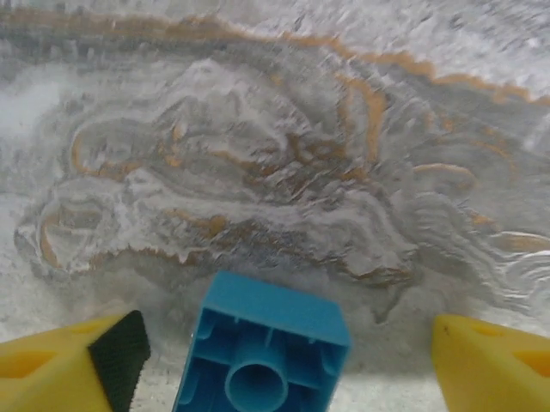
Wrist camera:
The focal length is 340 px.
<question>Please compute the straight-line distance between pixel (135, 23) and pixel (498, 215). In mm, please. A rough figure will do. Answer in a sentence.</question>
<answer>I'd say 102 mm.</answer>
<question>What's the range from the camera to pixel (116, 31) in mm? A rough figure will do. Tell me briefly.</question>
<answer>79 mm.</answer>
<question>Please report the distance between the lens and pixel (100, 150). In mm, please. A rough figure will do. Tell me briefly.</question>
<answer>84 mm or so.</answer>
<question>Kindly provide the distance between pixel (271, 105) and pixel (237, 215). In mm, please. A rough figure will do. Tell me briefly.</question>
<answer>roughly 29 mm</answer>
